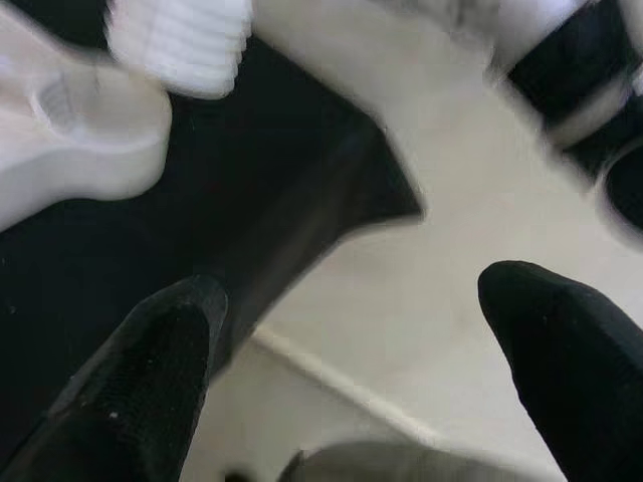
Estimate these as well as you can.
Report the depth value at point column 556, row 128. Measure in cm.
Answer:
21.9
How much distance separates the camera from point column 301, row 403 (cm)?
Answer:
91.4
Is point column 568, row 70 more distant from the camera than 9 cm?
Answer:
yes
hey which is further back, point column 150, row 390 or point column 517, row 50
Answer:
point column 517, row 50
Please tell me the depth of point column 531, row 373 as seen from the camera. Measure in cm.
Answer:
7.9
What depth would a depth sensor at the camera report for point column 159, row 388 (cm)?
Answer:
6.6
